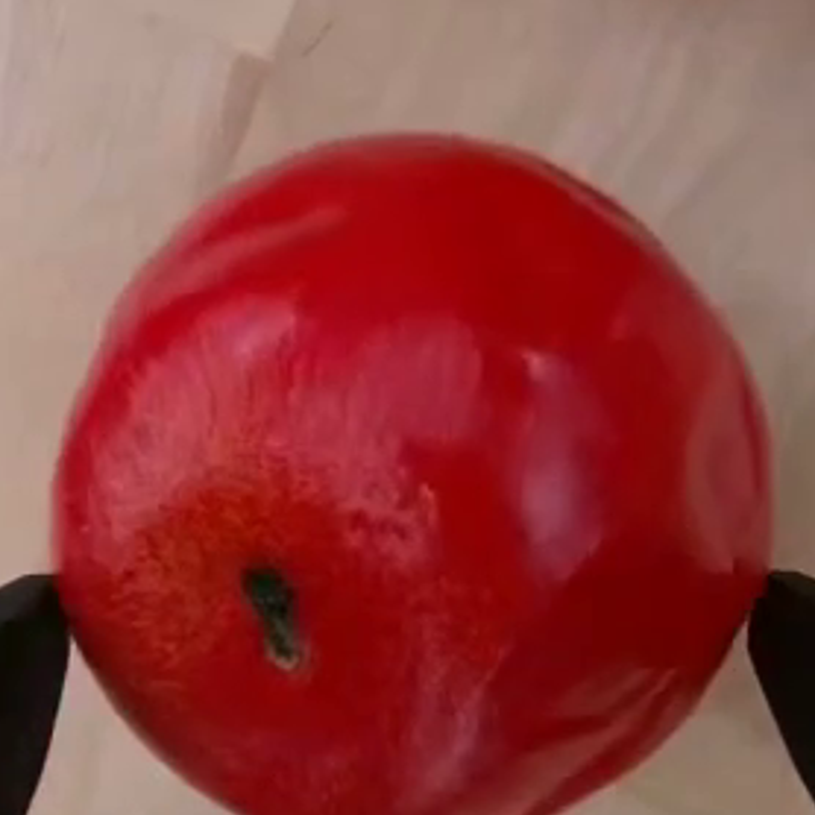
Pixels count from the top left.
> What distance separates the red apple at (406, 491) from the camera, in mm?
roughly 85 millimetres
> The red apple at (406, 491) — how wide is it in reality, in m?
roughly 0.075 metres
